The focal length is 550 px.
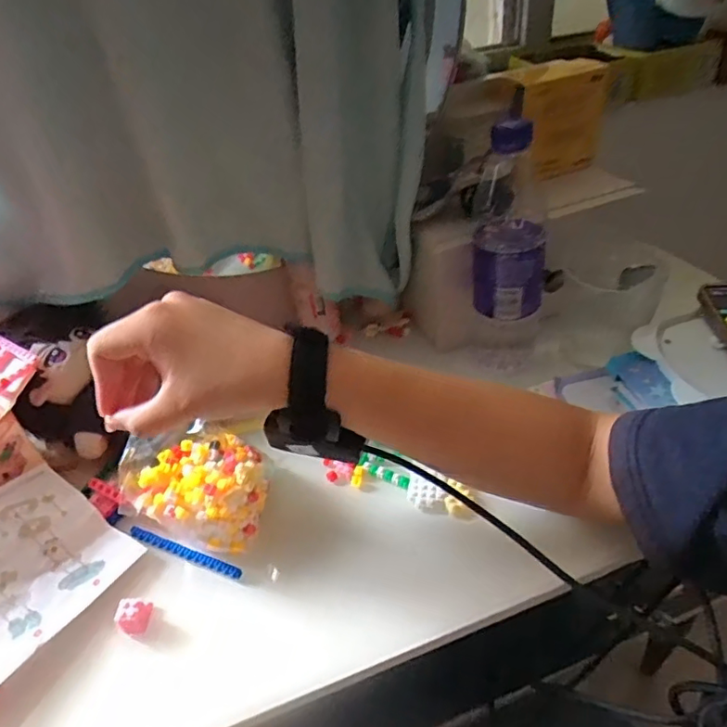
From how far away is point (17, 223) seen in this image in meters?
0.454

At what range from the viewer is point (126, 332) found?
0.303m

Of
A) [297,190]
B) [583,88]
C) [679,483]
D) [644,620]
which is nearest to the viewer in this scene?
[679,483]

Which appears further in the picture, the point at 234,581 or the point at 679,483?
the point at 234,581

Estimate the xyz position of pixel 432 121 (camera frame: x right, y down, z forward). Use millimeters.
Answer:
(70, -246, 556)

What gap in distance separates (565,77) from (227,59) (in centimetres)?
33.8

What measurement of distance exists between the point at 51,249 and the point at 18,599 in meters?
0.281

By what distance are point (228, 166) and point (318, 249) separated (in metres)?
0.113

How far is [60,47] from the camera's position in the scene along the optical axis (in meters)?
0.392

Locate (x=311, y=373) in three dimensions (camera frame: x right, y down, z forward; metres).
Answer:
(-0.030, 0.006, 0.310)

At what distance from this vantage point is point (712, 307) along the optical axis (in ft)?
1.522

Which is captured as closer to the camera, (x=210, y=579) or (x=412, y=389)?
(x=412, y=389)

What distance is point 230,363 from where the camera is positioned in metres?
0.303

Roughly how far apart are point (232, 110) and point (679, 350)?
0.418 m

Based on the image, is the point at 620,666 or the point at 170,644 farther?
the point at 620,666

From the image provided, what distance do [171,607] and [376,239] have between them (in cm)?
36.2

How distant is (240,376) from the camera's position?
1.000ft

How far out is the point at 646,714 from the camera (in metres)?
0.405

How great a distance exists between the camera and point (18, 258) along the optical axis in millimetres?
469

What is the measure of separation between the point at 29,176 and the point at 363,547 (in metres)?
0.394

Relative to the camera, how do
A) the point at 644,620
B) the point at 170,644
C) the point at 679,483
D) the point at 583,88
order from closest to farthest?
the point at 679,483, the point at 170,644, the point at 644,620, the point at 583,88

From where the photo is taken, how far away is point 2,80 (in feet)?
1.300

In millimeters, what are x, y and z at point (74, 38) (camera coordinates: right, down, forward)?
(-206, -232, 390)
